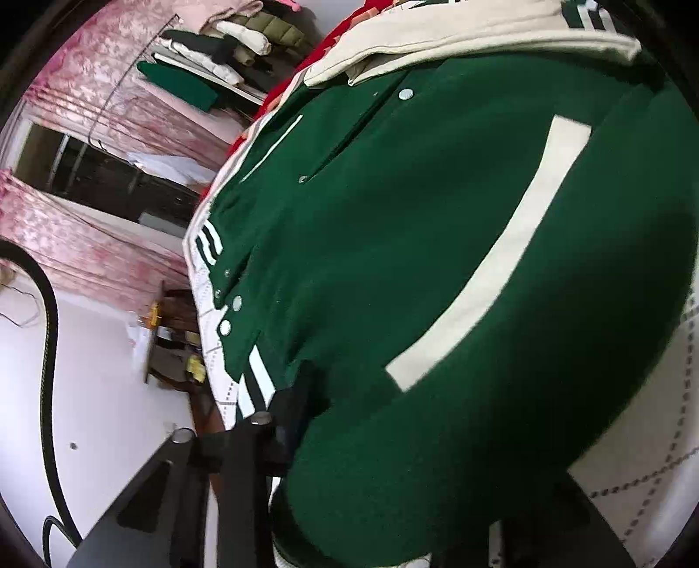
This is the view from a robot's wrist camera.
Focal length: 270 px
- the spot at pixel x=431, y=204 depth from viewpoint: 4.5 in.
- viewer distance to the spot at pixel x=146, y=375: 51.4 in.
- more distant of the spot at pixel x=507, y=248 / the spot at pixel x=254, y=130: The spot at pixel x=254, y=130.
- measured depth of the spot at pixel x=268, y=75: 44.5 in.
- closer to viewer the spot at pixel x=166, y=392 vs the spot at pixel x=288, y=122: The spot at pixel x=288, y=122.
- real distance the spot at pixel x=268, y=75 to the spot at pixel x=288, y=122: 54.7 in.
- the spot at pixel x=166, y=392 distance from the spot at pixel x=507, y=248: 81.1 in.
